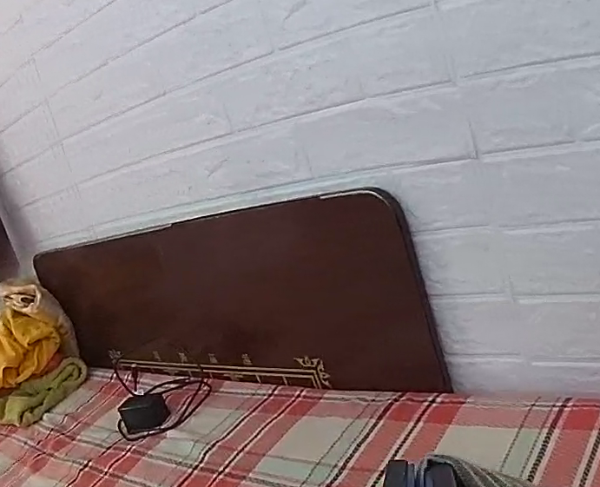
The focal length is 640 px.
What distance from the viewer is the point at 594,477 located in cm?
46.7

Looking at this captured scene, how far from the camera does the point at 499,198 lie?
1.873ft

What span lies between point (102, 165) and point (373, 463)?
59.8cm

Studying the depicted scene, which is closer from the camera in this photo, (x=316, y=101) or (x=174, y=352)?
(x=316, y=101)

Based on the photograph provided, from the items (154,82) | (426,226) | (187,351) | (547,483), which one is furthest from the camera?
(187,351)

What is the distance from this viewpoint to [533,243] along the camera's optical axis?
22.24 inches

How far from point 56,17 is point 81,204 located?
305 millimetres

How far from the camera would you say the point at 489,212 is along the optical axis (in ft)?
1.913

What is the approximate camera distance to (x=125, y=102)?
0.859 meters

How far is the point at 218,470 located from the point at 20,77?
28.81 inches

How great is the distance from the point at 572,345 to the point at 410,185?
220 millimetres

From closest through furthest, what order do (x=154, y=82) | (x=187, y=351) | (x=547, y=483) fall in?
(x=547, y=483) → (x=154, y=82) → (x=187, y=351)

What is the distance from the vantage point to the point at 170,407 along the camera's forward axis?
0.915 meters

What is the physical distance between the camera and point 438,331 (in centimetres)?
67.4

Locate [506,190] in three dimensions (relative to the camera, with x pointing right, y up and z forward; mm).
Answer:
(182, 50, 563)

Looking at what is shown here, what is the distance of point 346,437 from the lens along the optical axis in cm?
67.3

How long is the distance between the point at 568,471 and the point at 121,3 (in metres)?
0.747

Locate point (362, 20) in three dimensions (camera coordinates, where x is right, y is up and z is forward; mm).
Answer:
(53, 210, 589)

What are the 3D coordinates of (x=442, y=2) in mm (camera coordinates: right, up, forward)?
(115, 212, 531)

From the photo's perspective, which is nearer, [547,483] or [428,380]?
[547,483]

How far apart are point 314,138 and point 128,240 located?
15.72 inches

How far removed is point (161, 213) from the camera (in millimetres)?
897

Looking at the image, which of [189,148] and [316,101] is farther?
[189,148]
